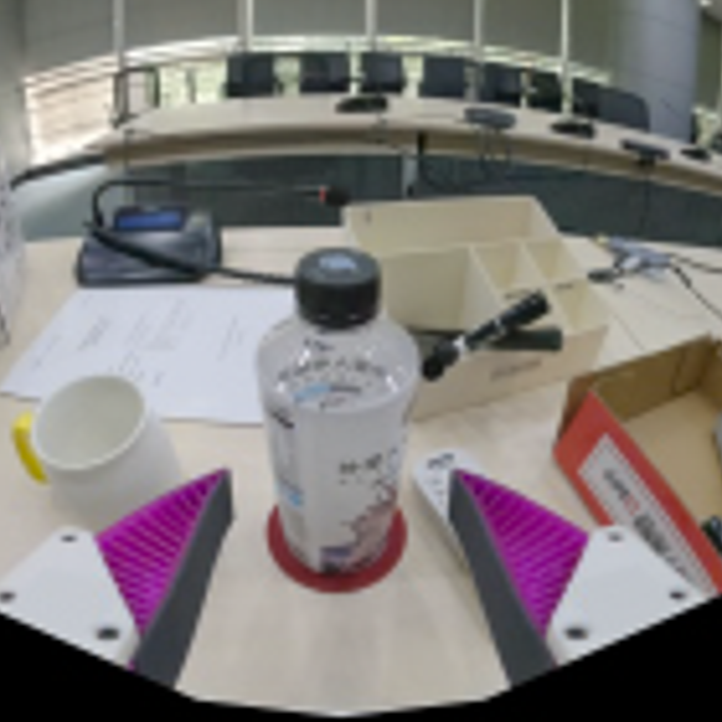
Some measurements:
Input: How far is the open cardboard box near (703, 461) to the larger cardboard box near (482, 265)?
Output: Around 287 mm.
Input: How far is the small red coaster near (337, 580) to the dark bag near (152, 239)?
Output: Around 476 mm.
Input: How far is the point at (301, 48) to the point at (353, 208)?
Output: Around 4745 mm.
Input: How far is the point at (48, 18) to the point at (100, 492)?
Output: Around 5462 mm.
